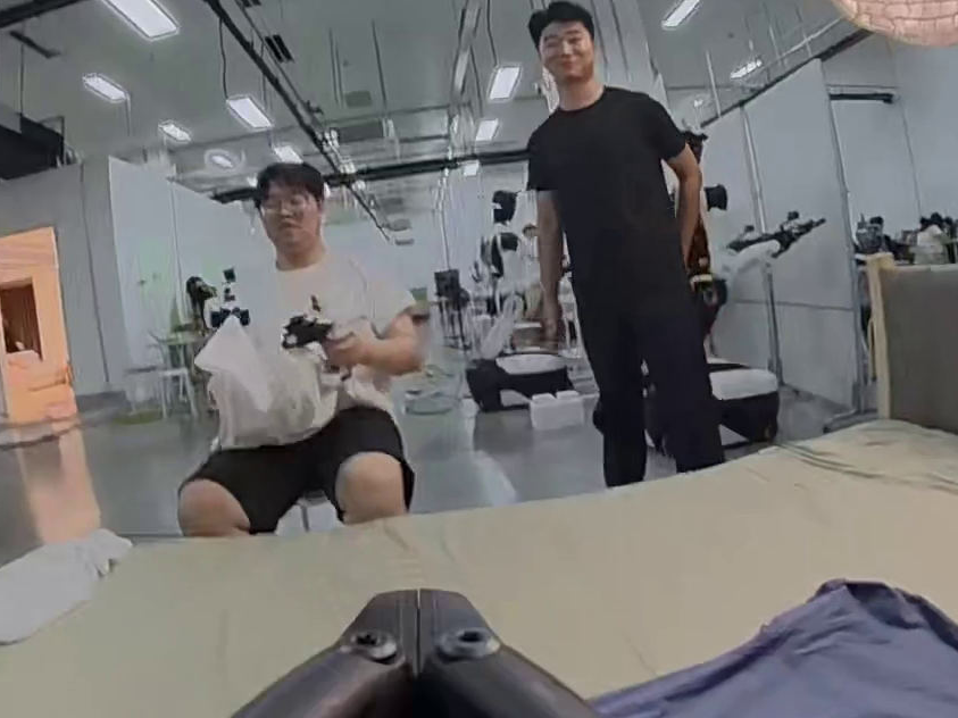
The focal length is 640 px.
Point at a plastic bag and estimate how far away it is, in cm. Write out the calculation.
Pixel: (272, 393)
Edges: (252, 330), (284, 443)
Span in the image = √((284 − 252)² + (443 − 330)²) = 117 px
True span ≈ 28.4 cm
Depth = focal length × true span / span in the image = 640 × 28.4 / 117 = 155.4 cm
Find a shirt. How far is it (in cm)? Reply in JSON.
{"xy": [598, 157], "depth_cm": 197.8}
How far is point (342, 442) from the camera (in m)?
1.484
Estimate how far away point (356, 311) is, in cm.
160.9
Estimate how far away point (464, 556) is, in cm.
101.3
